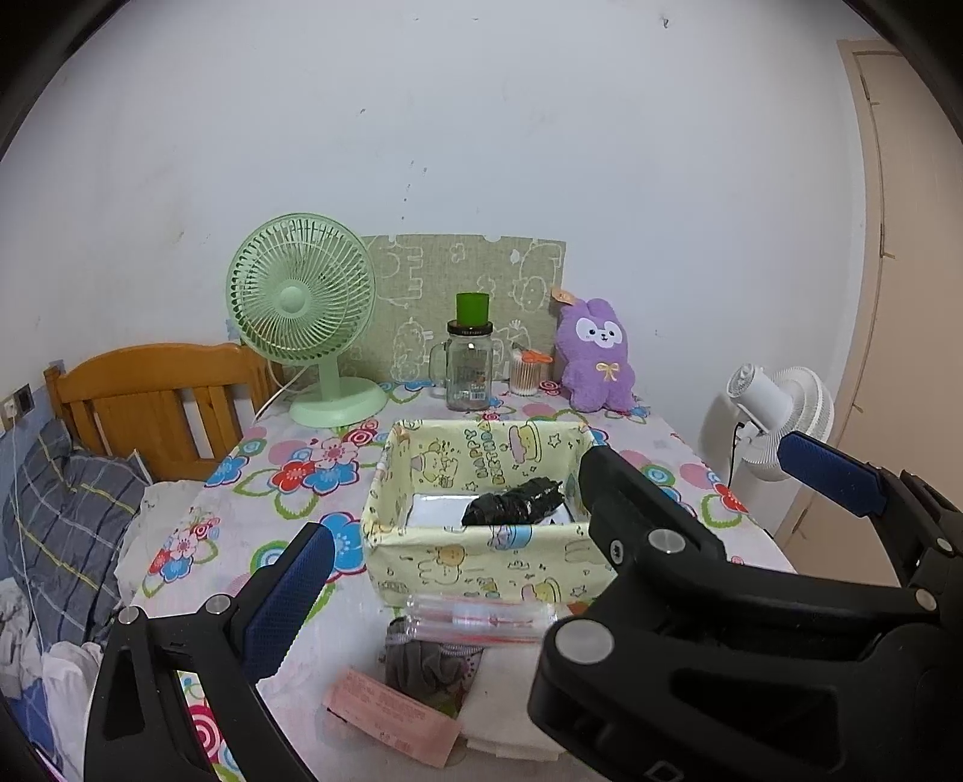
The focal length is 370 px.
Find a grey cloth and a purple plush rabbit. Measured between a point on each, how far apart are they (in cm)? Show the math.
Grey cloth: pixel (427, 661), depth: about 20.7 cm
Purple plush rabbit: pixel (595, 354), depth: about 60.8 cm
Gap across the image: about 35.6 cm
Depth gap = 60.8 - 20.7 = 40.1 cm
Total distance = sqrt(gap across the image^2 + depth gap^2) = sqrt(35.6^2 + 40.1^2) = 53.6 cm
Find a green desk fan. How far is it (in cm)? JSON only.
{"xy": [303, 313], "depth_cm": 41.8}
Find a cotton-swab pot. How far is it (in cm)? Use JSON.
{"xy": [527, 373], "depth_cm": 65.2}
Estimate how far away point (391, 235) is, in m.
0.590
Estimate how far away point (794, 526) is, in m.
1.015
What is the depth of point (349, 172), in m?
0.522
